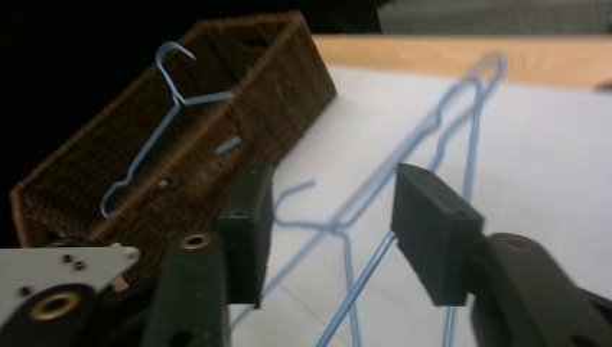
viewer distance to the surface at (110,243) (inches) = 11.4
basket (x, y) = (289,80)
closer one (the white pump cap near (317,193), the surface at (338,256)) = no white pump cap in view
